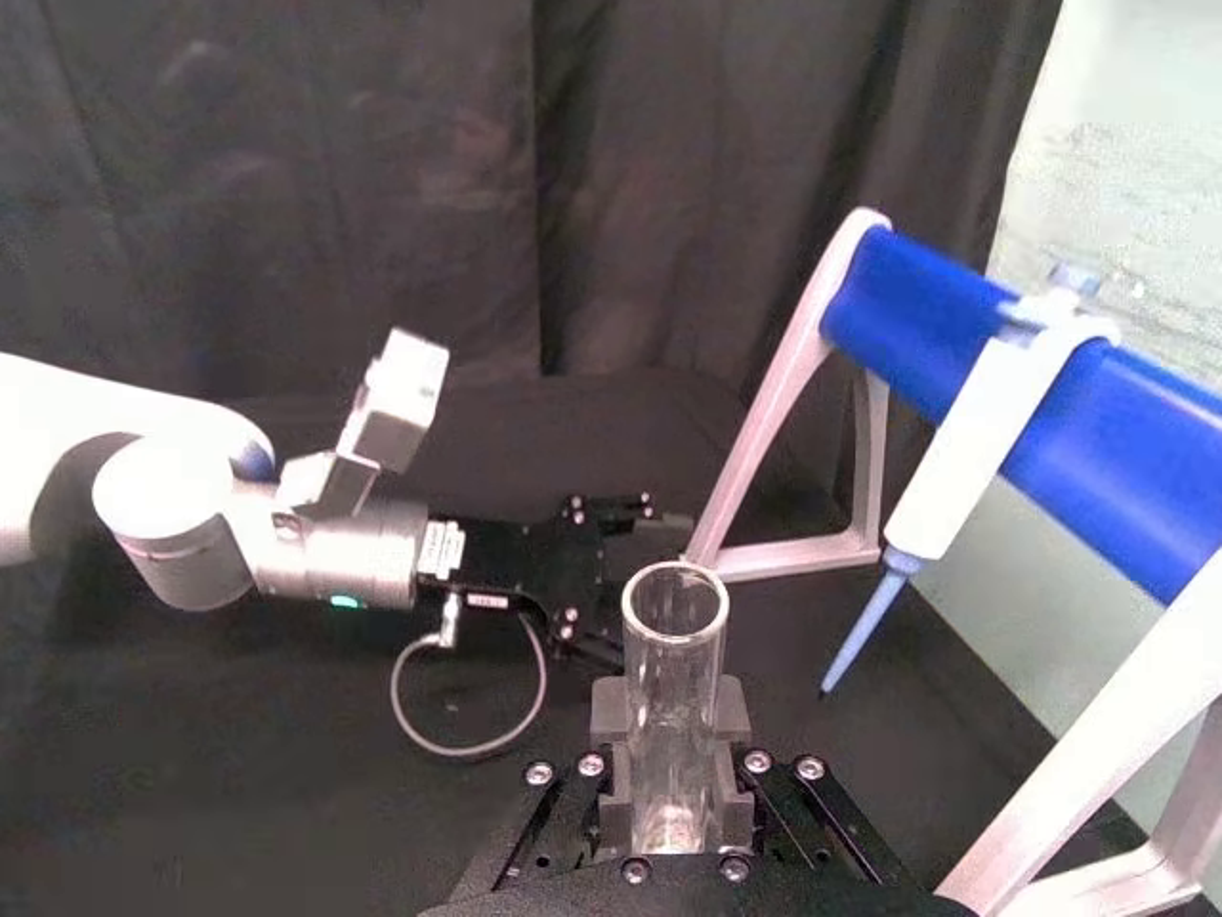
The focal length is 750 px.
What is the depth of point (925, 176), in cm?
76.4
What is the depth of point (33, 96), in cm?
58.1
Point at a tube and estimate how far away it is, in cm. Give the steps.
Pixel: (676, 606)
Opposite edges: (629, 707), (715, 707)
Apparent size = 715 − 629 = 86 px
Actual size ≈ 1.6 cm
Depth = focal length × actual size / apparent size = 750 × 1.6 / 86 = 14.0 cm
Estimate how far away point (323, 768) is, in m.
0.41
